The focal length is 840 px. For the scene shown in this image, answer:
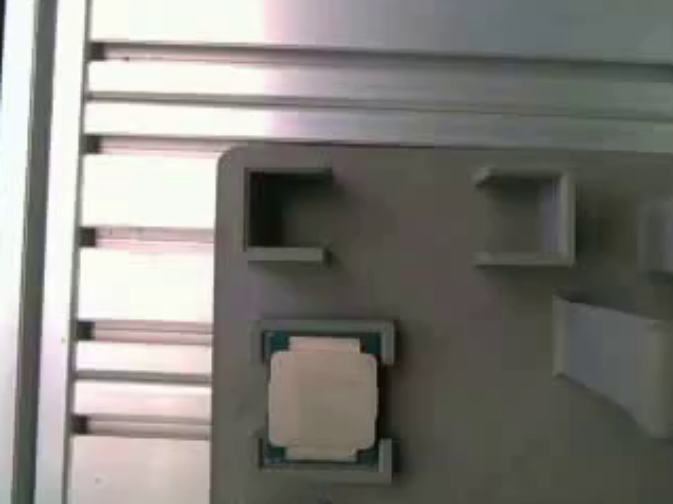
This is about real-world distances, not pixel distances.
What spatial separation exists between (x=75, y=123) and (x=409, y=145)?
0.14 m

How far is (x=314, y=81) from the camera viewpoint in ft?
1.18

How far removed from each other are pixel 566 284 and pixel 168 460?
7.23 inches

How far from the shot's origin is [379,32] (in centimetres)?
35.8

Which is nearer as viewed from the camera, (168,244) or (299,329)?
(299,329)

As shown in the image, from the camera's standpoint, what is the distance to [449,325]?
0.35 m

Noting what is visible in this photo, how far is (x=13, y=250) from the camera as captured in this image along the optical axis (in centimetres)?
36.3

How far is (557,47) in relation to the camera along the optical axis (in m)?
0.35

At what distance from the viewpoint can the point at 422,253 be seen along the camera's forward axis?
0.35 meters

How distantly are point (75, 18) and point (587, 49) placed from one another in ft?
0.72

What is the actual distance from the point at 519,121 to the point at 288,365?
5.56 inches

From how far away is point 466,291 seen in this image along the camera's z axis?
1.149ft

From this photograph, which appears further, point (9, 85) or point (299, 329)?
point (9, 85)

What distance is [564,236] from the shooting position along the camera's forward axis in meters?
0.31

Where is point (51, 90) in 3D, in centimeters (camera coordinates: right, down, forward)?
(-12.4, -7.1, 36.8)

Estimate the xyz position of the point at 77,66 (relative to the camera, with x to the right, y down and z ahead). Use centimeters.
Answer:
(-11.1, -8.0, 36.2)

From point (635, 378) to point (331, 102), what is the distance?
18.7 centimetres

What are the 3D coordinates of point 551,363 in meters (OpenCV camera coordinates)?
(0.090, 0.046, 0.349)

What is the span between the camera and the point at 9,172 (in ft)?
1.19

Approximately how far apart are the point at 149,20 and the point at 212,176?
73mm
